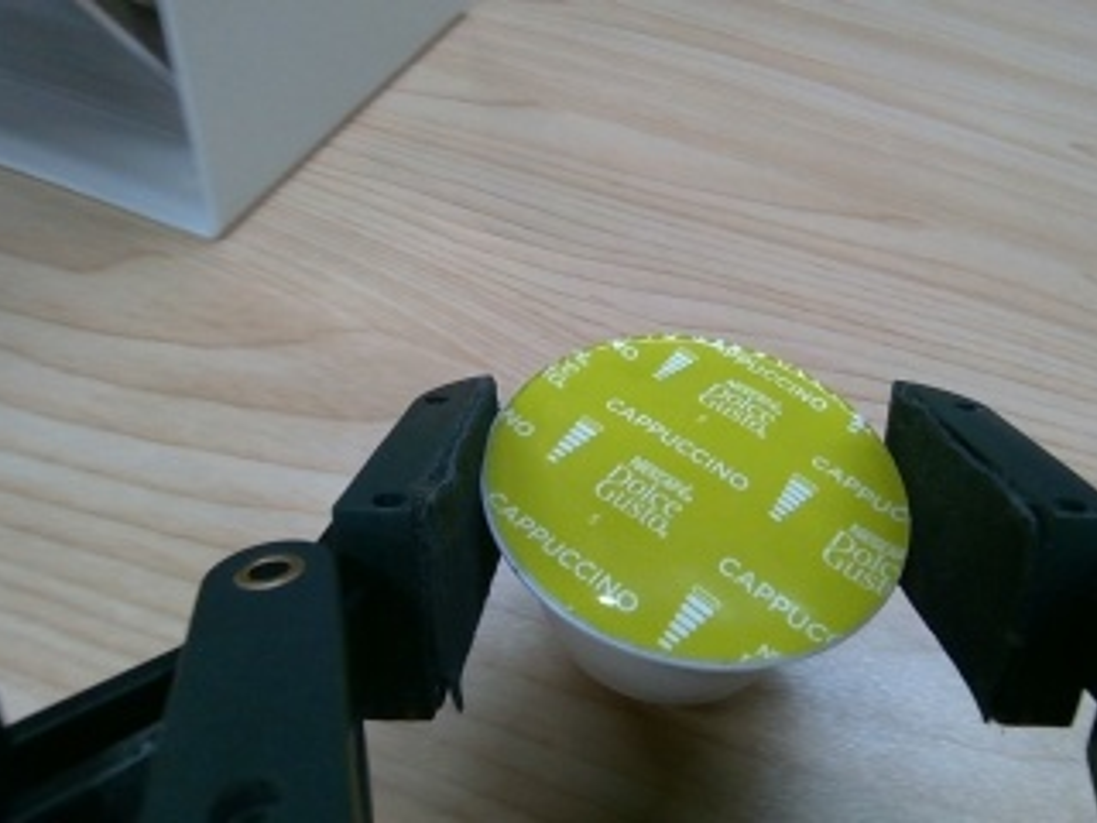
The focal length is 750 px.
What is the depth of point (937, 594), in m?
0.09
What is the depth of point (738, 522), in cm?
8.2
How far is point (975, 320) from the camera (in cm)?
17.9
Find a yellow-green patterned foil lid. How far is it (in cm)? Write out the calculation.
Location: (697, 505)
Edge pixels: (490, 433), (900, 570)
Size in pixels = sqrt((900 - 490)^2 + (570 - 433)^2) = 432 px
Actual size ≈ 5.1 cm
Distance from the camera = focal length * actual size / size in pixels = 750 * 5.1 / 432 = 8.9 cm
